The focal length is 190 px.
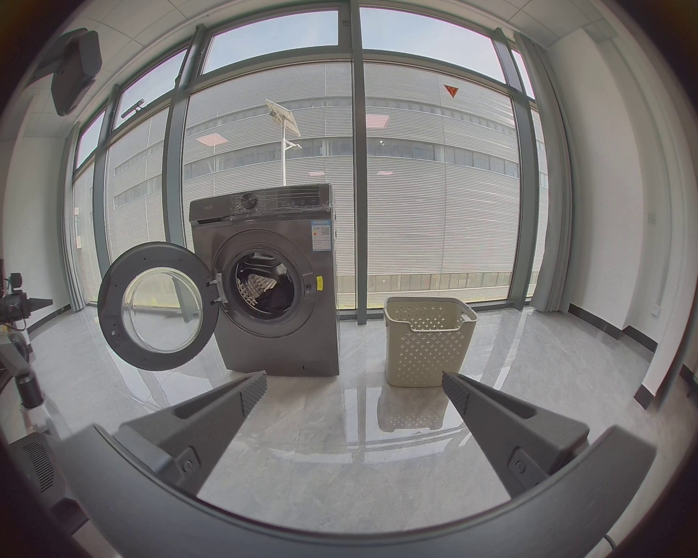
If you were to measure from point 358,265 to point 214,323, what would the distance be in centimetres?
84.3

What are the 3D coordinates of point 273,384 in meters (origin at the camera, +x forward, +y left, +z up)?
(0.762, 0.351, -0.486)

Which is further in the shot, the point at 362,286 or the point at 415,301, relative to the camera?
the point at 362,286

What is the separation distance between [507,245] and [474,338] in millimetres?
895

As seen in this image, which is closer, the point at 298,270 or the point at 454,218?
the point at 298,270

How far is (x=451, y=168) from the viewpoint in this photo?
1.129 metres

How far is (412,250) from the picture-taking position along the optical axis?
4.213 ft

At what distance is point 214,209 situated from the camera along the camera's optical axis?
58.7 cm

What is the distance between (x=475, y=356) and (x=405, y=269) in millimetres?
728

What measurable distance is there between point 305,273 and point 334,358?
39.8 centimetres

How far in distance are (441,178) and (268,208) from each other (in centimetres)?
117.1

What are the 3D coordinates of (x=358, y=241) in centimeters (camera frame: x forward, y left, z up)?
(114.8, -5.4, 23.1)

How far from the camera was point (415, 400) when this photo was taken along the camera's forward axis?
0.674 m

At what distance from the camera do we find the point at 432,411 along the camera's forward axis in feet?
2.013

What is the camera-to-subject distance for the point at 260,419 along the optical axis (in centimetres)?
58.2

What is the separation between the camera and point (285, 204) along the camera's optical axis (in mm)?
597

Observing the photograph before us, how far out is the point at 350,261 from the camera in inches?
51.06

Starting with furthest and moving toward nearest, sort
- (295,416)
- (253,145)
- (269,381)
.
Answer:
(253,145)
(269,381)
(295,416)

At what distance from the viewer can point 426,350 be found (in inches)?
26.63

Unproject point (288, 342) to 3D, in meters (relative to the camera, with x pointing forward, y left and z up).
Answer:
(0.755, 0.260, -0.267)

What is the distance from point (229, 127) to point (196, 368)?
1.621 meters

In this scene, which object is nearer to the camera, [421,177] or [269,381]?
[269,381]

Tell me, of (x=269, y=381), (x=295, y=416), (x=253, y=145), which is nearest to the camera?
(x=295, y=416)
